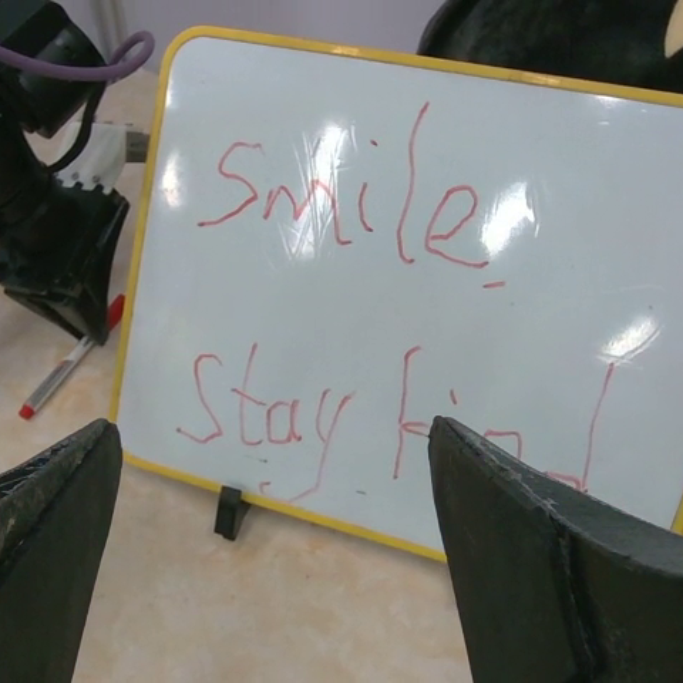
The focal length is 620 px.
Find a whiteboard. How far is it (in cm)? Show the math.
Pixel: (470, 242)
Opposite edges: (422, 553), (494, 69)
Size in pixels = sqrt((494 - 422)**2 + (553 - 69)**2) = 489 px
True size ~ 27.7 cm
Depth = focal length * true size / size in pixels = 620 * 27.7 / 489 = 35.1 cm
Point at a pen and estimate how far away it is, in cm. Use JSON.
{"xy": [46, 390], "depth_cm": 48.5}
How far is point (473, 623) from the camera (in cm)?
11.5
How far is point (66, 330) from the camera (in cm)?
50.8
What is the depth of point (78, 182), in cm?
45.0
